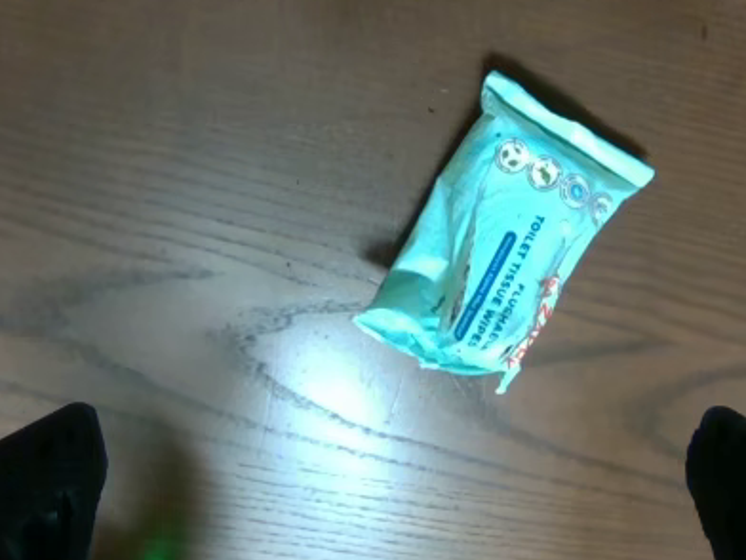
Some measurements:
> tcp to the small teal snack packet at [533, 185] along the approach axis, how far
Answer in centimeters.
15.6 cm
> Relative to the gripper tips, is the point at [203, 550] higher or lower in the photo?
Lower
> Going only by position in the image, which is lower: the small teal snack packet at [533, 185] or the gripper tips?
The gripper tips
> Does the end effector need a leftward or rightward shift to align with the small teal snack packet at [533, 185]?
Right
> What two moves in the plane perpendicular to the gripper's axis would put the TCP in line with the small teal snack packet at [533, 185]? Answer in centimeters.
Right 5.6 cm and down 2.2 cm
